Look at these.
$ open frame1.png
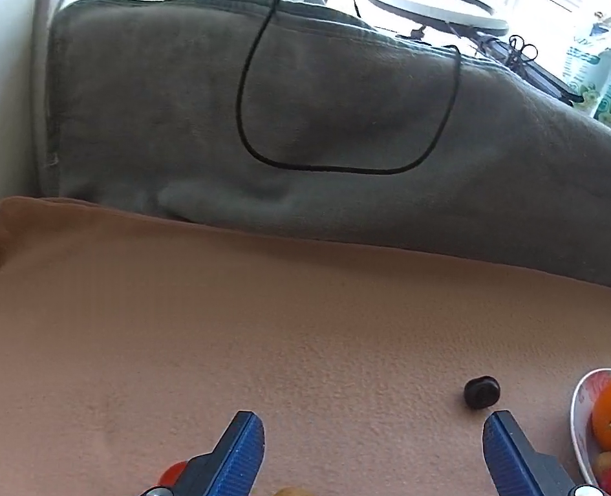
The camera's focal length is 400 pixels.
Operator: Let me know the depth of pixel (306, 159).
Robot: 0.311 m.
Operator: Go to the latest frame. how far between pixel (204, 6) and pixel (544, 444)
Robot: 0.414 m.
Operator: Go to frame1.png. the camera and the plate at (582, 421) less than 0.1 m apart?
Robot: No.
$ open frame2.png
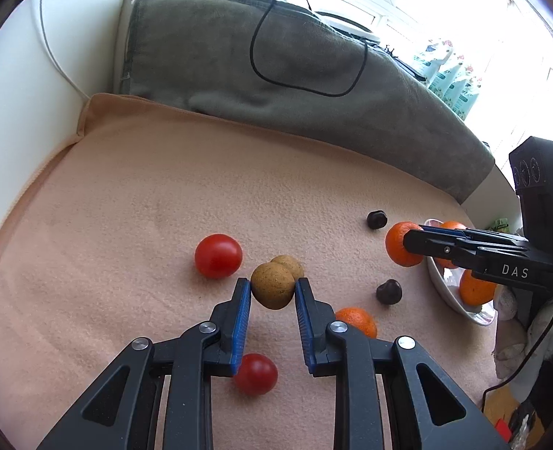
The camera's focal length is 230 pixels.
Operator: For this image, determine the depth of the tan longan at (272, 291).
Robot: 0.116 m.
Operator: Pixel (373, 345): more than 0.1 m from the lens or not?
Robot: No.
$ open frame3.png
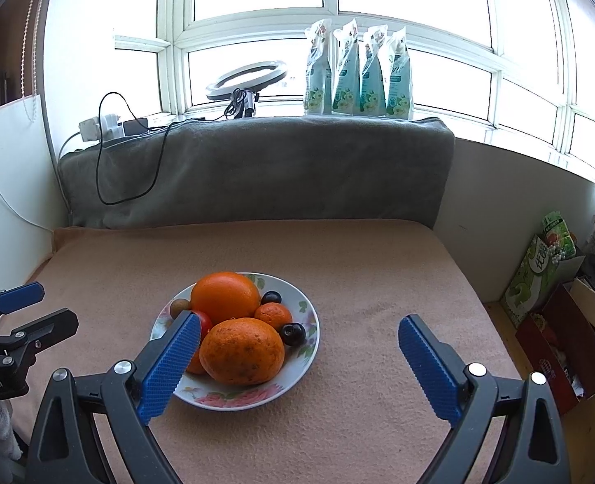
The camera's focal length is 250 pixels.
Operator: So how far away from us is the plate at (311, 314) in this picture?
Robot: 0.259 m.
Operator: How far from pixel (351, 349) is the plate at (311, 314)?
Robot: 0.057 m.
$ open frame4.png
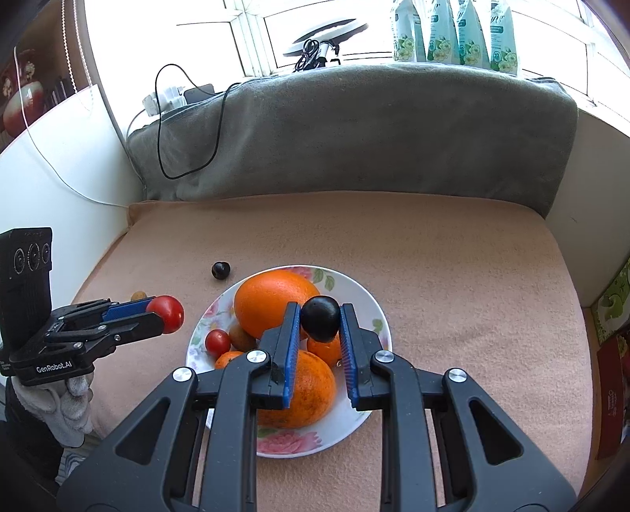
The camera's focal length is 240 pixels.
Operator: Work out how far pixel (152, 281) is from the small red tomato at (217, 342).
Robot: 0.224 m.
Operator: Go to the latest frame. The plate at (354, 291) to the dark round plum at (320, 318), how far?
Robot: 0.104 m.
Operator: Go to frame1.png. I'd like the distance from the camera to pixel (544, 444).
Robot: 0.212 m.
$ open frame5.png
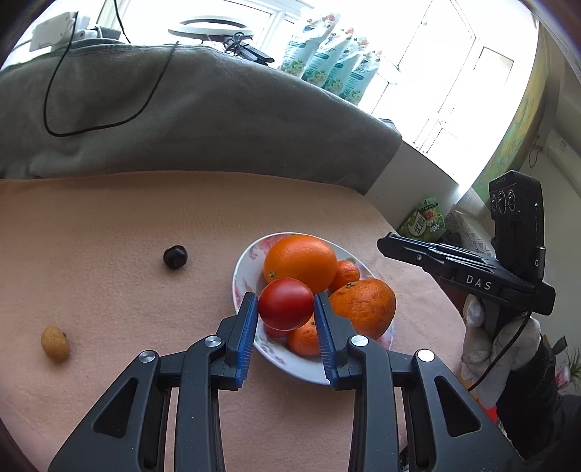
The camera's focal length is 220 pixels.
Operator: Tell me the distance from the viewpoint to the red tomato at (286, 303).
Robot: 0.117 m.
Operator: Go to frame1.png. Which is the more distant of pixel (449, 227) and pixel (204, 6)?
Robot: Pixel (449, 227).
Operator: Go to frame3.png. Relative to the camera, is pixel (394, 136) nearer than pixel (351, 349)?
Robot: No.
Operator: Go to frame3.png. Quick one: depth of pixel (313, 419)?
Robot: 0.185 m.
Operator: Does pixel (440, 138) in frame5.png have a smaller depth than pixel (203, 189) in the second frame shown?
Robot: No.
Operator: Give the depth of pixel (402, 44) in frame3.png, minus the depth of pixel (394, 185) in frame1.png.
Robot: 0.092 m.
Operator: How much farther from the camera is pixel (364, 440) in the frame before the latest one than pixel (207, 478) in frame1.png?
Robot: 0.060 m.
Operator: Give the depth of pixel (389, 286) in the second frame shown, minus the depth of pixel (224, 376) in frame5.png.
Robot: 0.111 m.
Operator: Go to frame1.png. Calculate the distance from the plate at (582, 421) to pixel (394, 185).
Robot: 0.233 m.
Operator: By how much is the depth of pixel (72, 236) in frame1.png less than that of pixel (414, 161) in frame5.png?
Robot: 0.240 m.
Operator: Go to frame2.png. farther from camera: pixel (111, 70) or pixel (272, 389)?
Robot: Pixel (111, 70).
